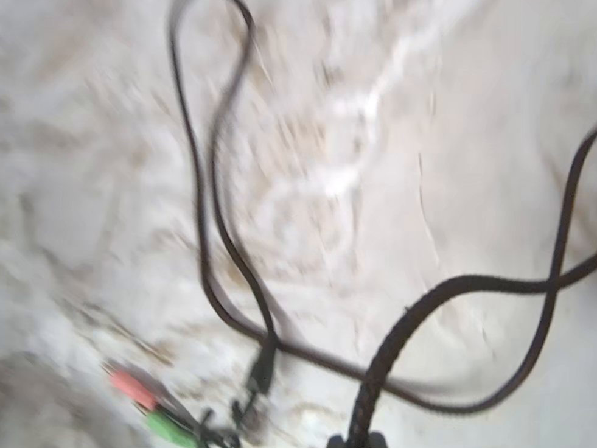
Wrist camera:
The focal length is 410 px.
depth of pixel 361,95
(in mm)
around 230mm
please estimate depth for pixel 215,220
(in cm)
around 25.5cm
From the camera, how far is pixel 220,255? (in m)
around 0.249m
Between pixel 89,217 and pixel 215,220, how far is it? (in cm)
around 10.0cm
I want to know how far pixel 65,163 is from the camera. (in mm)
around 318mm
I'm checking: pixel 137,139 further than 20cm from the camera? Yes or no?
yes
